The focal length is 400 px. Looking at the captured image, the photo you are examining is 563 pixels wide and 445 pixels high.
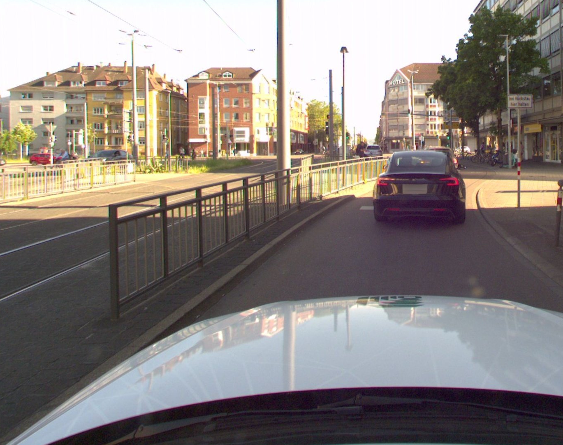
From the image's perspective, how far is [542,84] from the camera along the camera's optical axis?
26.9 meters

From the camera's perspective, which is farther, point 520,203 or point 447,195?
point 520,203

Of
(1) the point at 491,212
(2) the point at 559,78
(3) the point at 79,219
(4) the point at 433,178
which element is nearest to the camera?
(4) the point at 433,178

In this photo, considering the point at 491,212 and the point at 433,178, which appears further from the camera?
the point at 491,212

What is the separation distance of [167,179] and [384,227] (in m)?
15.3

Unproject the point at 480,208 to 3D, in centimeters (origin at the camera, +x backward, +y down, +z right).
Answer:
(-865, -23, 463)

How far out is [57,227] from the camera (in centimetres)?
873

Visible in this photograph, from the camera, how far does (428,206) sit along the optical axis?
22.6 feet

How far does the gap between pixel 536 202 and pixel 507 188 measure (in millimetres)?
3370

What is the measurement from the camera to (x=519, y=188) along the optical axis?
473 inches

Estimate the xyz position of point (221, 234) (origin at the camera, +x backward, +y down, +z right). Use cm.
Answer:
(-587, 12, -72)

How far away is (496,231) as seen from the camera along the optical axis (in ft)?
21.4

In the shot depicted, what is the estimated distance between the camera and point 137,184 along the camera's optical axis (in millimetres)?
18044

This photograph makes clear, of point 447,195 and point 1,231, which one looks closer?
point 447,195

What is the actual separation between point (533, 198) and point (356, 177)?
5683 millimetres

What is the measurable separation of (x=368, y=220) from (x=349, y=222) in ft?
1.44

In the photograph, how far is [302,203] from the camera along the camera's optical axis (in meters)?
9.63

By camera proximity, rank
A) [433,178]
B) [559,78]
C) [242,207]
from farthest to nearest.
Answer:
[559,78], [433,178], [242,207]

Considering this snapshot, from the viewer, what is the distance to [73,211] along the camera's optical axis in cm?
1115

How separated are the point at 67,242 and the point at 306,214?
12.9 feet

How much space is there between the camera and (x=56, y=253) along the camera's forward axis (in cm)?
672

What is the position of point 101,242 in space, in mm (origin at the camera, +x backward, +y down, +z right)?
(-7250, 211, -2623)

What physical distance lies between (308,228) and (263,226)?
0.91m
